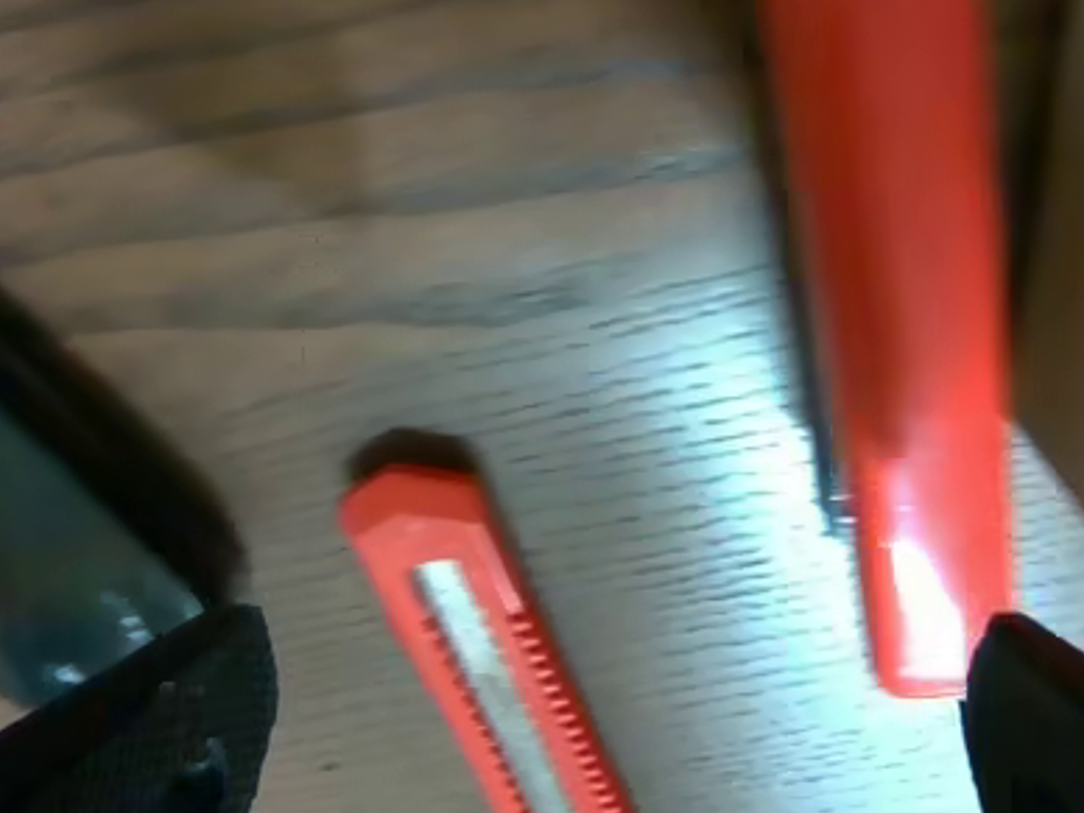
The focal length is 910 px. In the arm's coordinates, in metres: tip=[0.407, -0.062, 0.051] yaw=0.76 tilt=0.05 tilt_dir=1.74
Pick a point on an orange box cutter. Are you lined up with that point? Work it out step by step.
Orange box cutter: pixel (484, 646)
Where the gripper would land: (600, 392)
Offset right in the picture ≈ -0.021 m
Offset up in the picture ≈ -0.049 m
Picture right, in the arm's axes = (cos(yaw), sin(yaw)) = (cos(0.76), sin(0.76)) = (0.725, 0.689)
Picture up, in the arm's axes = (-sin(yaw), cos(yaw)) = (-0.689, 0.725)
Move = offset right × picture right + offset up × picture up = -0.021 × (0.725, 0.689) + (-0.049) × (-0.689, 0.725) = (0.019, -0.050) m
Goal = tip + move = (0.407, -0.062) + (0.019, -0.050) = (0.426, -0.112) m
Length of the move = √(0.019² + (-0.050)²) = 0.053 m
Lined up (within 0.02 m)? 0.053 ≥ 0.02, so no
